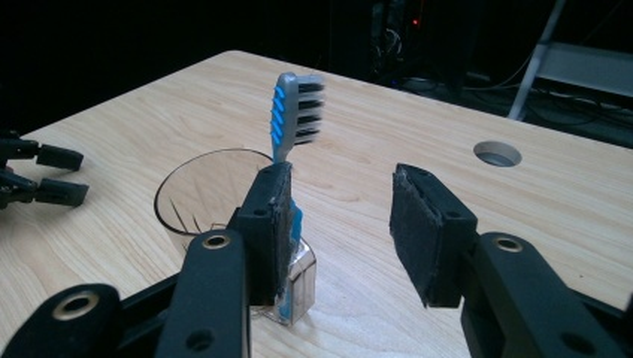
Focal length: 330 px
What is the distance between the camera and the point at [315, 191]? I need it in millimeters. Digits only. 335
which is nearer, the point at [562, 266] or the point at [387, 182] point at [562, 266]
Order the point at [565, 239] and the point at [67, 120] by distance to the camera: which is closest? point at [565, 239]
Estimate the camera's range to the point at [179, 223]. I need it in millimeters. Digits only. 208
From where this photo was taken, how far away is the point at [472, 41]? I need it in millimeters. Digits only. 1385
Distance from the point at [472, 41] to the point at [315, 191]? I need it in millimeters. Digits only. 1391
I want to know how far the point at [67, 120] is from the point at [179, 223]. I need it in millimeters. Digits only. 419
